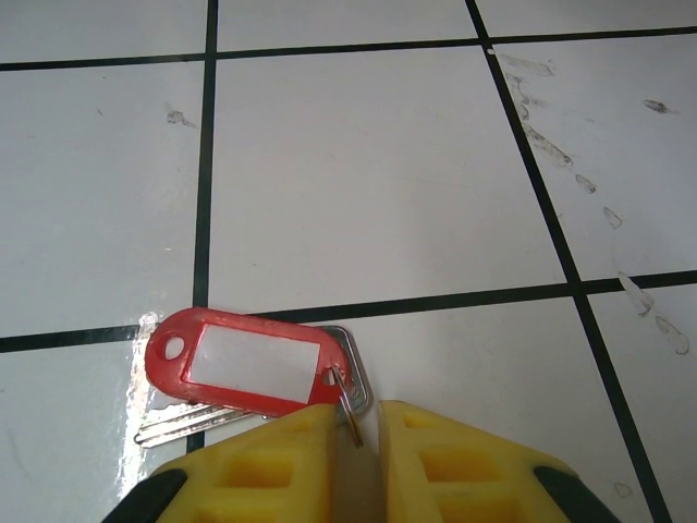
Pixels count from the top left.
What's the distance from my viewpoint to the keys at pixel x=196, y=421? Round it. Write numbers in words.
Ten centimetres.
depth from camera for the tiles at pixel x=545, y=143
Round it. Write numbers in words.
Fourteen centimetres.
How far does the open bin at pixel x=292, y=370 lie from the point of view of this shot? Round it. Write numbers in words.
Not in view.
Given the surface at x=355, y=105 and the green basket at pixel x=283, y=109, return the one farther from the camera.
Not in frame.
